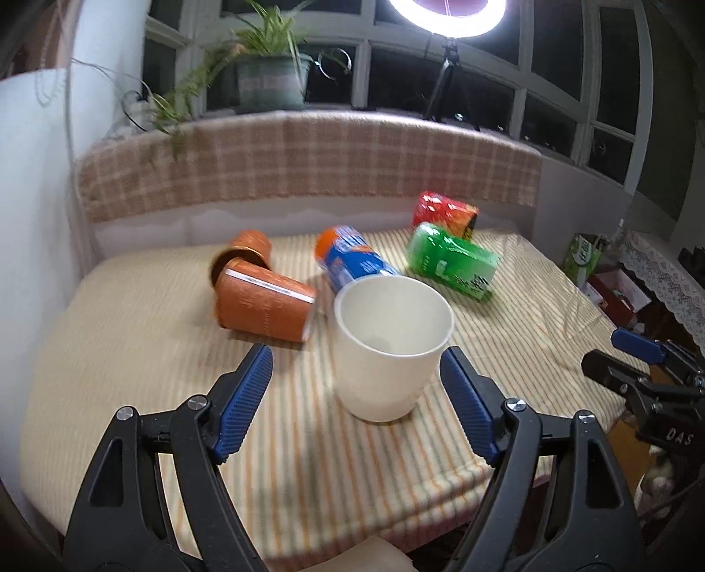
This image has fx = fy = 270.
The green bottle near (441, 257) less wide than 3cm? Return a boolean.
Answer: False
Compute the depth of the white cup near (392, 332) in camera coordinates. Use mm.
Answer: That's 197mm.
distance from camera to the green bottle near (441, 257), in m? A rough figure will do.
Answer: 0.33m.
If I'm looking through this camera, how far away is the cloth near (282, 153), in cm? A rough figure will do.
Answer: 37cm.
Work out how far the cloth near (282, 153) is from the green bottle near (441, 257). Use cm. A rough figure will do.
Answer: Around 27cm, point to point.
